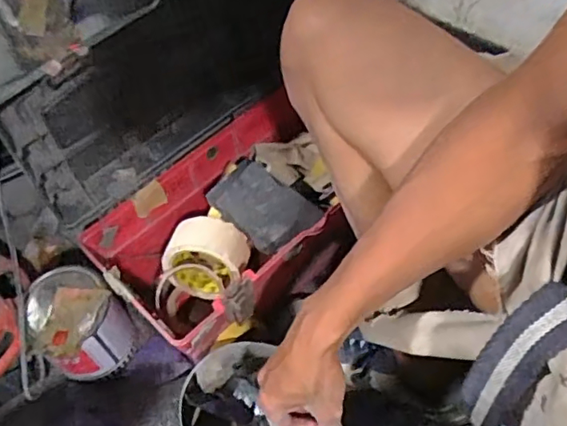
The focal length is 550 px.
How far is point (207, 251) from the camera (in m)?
0.644
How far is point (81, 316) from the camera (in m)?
0.618
